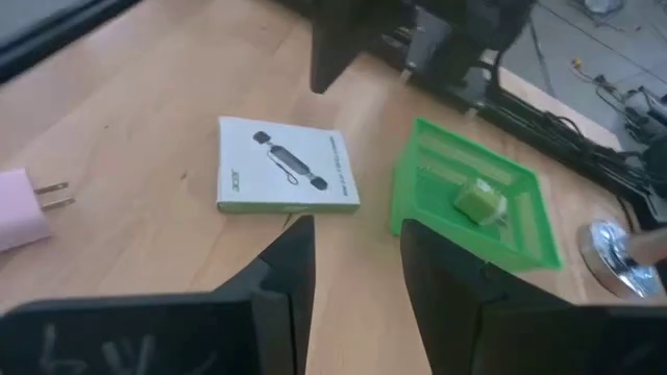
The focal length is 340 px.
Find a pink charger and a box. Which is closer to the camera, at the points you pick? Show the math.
Pink charger: pixel (24, 223), depth ≈ 18.4 cm
Box: pixel (286, 171), depth ≈ 28.1 cm
Comparison: 18.4 < 28.1
Answer: pink charger
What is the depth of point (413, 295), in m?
0.09
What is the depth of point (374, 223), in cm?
30.7
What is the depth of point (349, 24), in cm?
20.8
